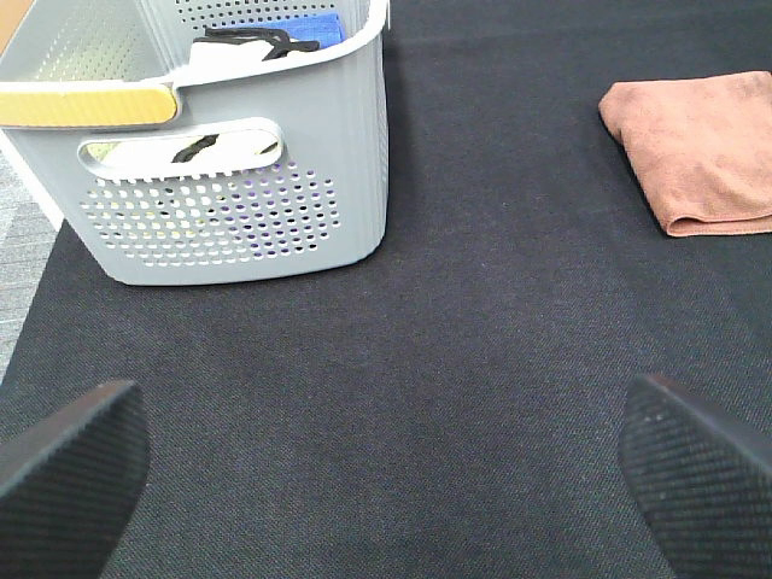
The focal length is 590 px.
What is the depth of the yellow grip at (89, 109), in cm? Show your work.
True size ≈ 2.5 cm
Edges: (89, 81), (89, 127)
Size in the image = 127 - 81 = 46 px
Distance from the camera = focal length × true size / size in the image = 590 × 2.5 / 46 = 32.1 cm
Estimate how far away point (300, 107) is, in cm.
34.3
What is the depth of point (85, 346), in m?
0.44
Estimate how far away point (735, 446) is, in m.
0.09
